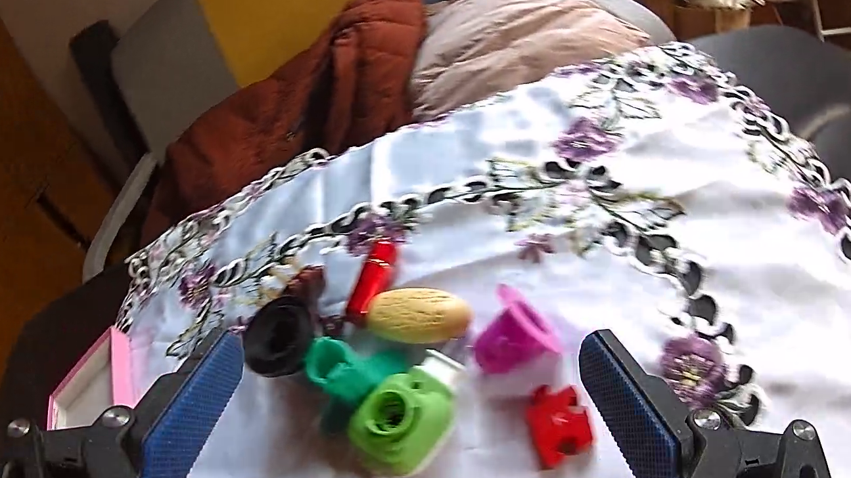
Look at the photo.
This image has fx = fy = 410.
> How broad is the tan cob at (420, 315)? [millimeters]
39 mm
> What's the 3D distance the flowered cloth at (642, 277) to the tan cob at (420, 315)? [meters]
0.152 m
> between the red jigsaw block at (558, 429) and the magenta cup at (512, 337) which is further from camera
the magenta cup
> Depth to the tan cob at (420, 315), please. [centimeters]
25.8 cm
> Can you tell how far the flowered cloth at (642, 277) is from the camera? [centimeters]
23.6 cm
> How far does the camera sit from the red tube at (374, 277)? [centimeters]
30.3 cm
